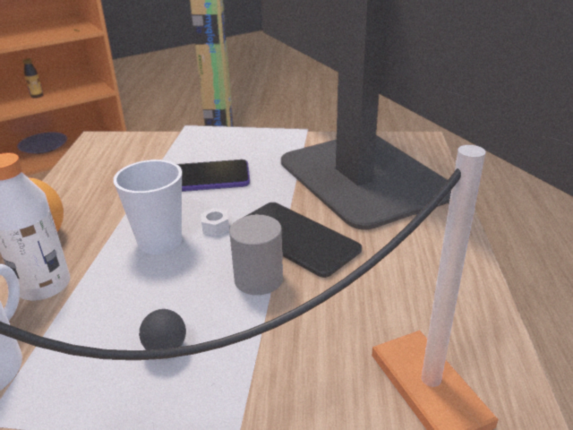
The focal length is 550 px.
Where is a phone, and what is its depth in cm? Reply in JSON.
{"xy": [311, 241], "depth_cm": 63.2}
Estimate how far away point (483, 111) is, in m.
0.532
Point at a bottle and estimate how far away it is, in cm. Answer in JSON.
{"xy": [29, 234], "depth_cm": 53.2}
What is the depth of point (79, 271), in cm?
61.0
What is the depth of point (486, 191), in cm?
189.5
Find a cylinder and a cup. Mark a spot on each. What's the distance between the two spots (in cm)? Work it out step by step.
Cylinder: at (257, 253), depth: about 54.0 cm
Cup: at (152, 206), depth: about 58.8 cm
Difference across the image: about 12.4 cm
Depth difference = 58.8 - 54.0 = 4.8 cm
Distance = sqrt(difference across the image^2 + depth difference^2) = sqrt(12.4^2 + 4.8^2) = 13.3 cm
